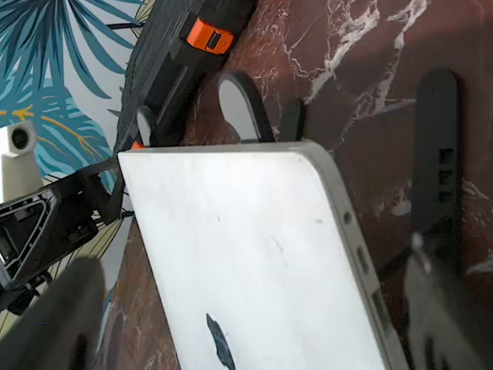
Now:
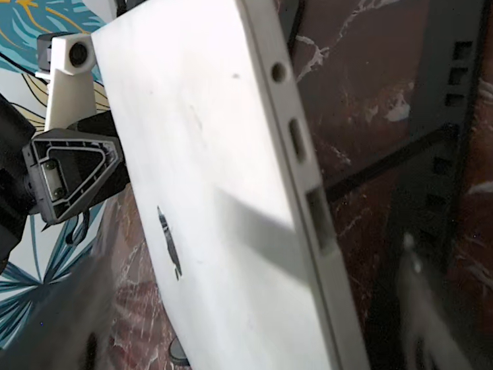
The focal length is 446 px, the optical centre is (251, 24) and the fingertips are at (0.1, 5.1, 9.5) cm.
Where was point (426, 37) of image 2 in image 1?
[416, 145]
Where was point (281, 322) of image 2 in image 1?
out of view
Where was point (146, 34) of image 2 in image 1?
[218, 177]
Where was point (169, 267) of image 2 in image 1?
out of view
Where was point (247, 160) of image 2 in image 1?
[328, 275]
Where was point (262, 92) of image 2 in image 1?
[340, 234]
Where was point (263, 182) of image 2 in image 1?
[341, 290]
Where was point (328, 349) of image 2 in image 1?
out of view
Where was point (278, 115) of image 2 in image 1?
[350, 246]
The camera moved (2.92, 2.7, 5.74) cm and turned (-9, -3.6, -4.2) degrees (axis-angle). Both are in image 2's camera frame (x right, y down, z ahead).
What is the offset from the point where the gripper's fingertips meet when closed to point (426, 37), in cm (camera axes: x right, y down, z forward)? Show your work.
Same point in image 1: (416, 145)
Lens distortion: small, but non-square pixels can throw off triangulation
Depth by eye ≈ 21.2 cm
Right of the camera = (x - centre x) * depth / focal length = (426 - 251) * 21.2 / 446 = 8.3 cm
Down from the camera = (y - centre y) * depth / focal length = (37 - 24) * 21.2 / 446 = 0.6 cm
From the fingertips = (right, down, depth) - fingertips = (8.3, 0.6, 21.2) - (0.1, 5.1, 9.5) = (8.2, -4.5, 11.7) cm
Is that point where the fingertips would close? no
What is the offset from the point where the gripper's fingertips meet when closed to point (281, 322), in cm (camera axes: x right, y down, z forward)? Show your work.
Same point in image 1: out of view, so can't triangulate
Depth by eye ≈ 9.9 cm
Right of the camera ≈ 0.7 cm
Down from the camera ≈ 6.2 cm
From the fingertips = (right, down, depth) - fingertips = (0.7, 6.2, 9.9) - (0.1, 5.1, 9.5) = (0.6, 1.1, 0.4) cm
Is that point where the fingertips would close? maybe
